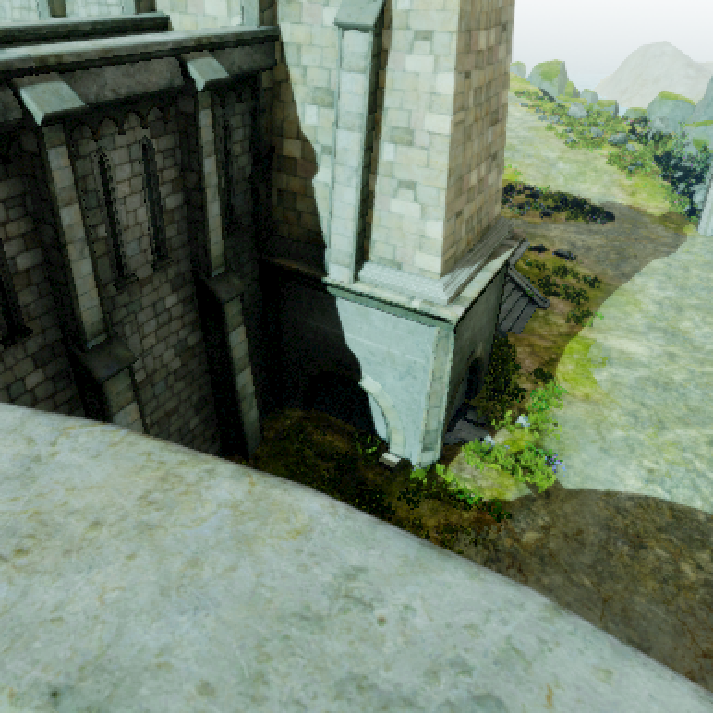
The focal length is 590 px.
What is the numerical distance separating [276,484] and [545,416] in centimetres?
1656

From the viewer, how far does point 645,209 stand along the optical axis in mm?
32605

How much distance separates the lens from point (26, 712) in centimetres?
130

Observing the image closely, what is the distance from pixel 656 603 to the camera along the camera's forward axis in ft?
43.9

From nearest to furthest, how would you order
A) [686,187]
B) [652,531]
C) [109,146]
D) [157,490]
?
[157,490], [109,146], [652,531], [686,187]

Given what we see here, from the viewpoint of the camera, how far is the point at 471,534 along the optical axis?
14130 millimetres

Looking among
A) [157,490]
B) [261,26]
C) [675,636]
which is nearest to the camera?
[157,490]

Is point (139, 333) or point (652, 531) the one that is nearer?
point (139, 333)

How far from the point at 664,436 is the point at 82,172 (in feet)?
52.4

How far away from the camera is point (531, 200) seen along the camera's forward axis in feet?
109

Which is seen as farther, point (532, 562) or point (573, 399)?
point (573, 399)

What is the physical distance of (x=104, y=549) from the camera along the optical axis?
1.62 metres

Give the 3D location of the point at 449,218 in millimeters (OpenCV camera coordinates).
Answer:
(1989, -2991, 12437)

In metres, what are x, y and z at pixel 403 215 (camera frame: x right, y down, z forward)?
(1.01, -3.10, 12.55)

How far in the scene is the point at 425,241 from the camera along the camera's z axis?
41.2 feet

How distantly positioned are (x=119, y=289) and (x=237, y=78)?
5.03m

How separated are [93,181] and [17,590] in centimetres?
967

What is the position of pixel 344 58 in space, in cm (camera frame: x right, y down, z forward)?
(-24, -593, 1111)

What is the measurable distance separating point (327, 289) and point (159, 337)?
399 cm

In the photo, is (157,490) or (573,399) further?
(573,399)

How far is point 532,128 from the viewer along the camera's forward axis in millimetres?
42154

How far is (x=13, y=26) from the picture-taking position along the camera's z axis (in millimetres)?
10322

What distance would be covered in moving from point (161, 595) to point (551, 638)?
0.94 meters
